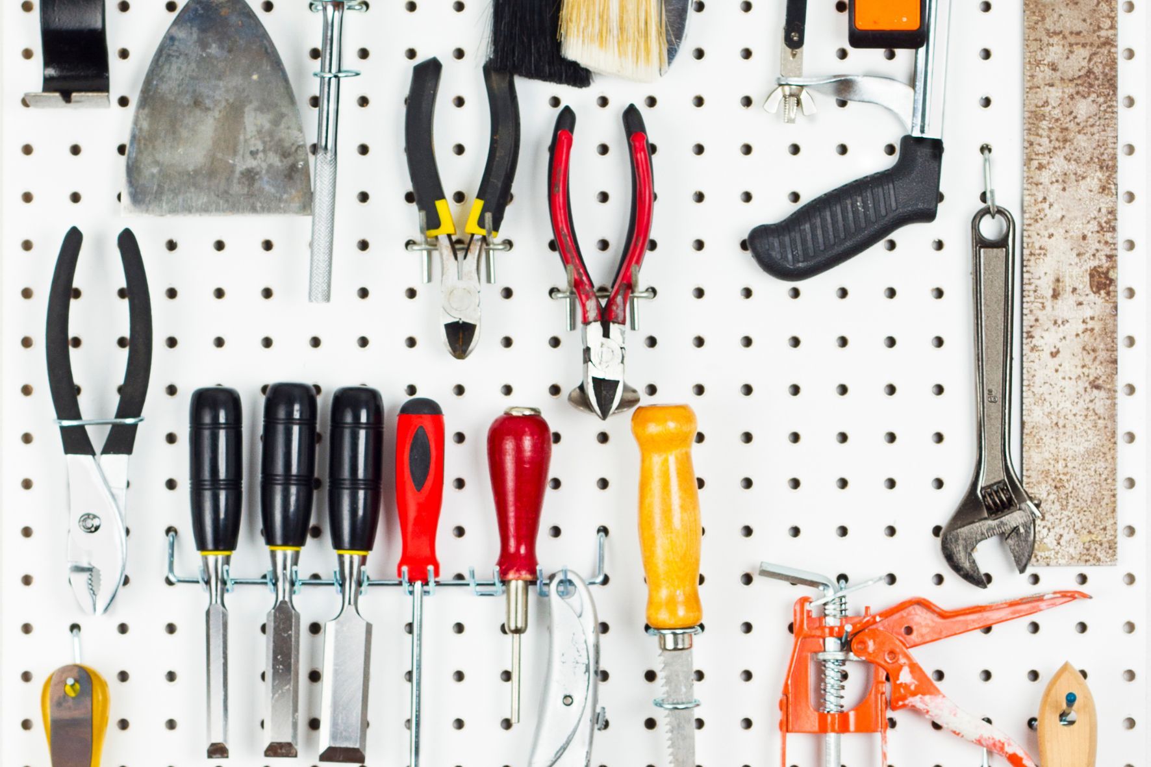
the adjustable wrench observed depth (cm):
85.1
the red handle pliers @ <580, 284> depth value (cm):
82.7
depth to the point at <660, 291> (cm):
86.5
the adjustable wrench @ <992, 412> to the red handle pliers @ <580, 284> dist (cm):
23.0
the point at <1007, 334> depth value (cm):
85.0
